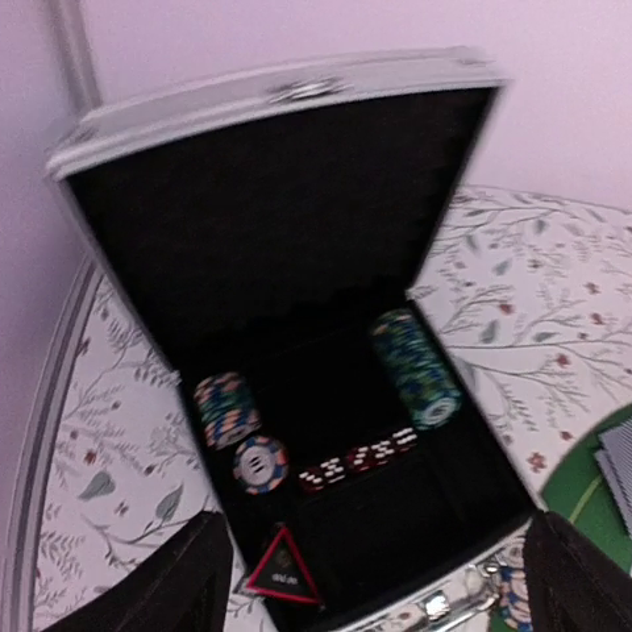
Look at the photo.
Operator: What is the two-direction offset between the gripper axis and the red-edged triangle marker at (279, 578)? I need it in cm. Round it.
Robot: Left 6 centimeters, down 17 centimeters
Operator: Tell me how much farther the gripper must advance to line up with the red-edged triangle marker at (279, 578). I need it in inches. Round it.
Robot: 3 inches
